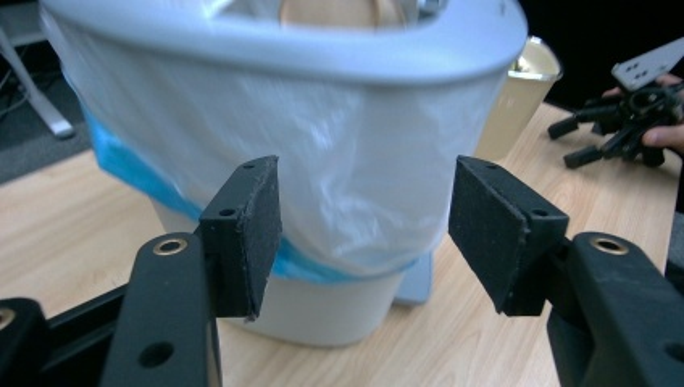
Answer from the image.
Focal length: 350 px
distance camera the spot at pixel [154, 112]
Round it. Tell me briefly.
Looks like 13 centimeters.
Is the spot at pixel [433, 176] farther from the camera than the spot at pixel [491, 215], or is it the other way around? Tell me briefly.
The spot at pixel [433, 176], by depth.
How far does the spot at pixel [396, 49] lie from the point of view of this shot? Round it. Tell me briefly.
Maybe 11 centimeters.
the depth at the spot at pixel [126, 15]? Round it. Tell me briefly.
Somewhere near 11 centimeters.
I'd like to know the distance between the spot at pixel [396, 49] and the spot at pixel [344, 363]. Round it. Tell me briefly.
roughly 25 centimeters
